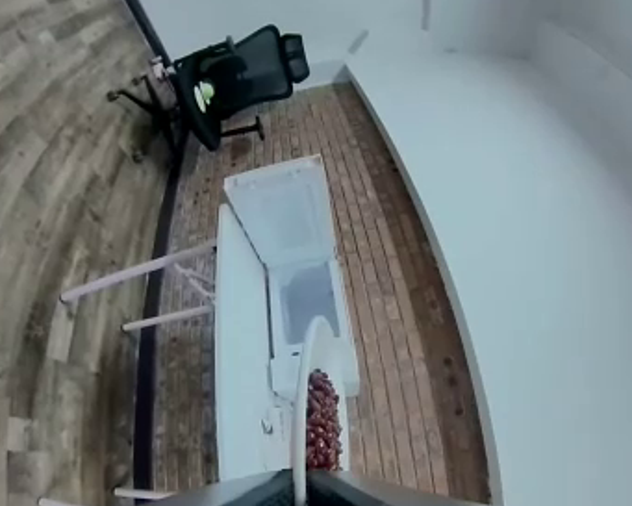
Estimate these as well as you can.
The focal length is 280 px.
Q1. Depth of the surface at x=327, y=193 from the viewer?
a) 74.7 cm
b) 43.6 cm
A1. a

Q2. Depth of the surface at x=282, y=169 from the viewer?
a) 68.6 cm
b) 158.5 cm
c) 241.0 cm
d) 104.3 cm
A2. a

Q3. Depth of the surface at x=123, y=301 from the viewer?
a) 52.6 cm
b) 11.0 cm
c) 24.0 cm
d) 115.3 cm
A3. d

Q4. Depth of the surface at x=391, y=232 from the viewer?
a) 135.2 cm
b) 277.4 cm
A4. a

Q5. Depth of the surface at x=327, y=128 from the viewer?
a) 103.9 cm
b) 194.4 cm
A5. b

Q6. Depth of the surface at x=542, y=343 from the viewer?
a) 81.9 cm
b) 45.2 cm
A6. a

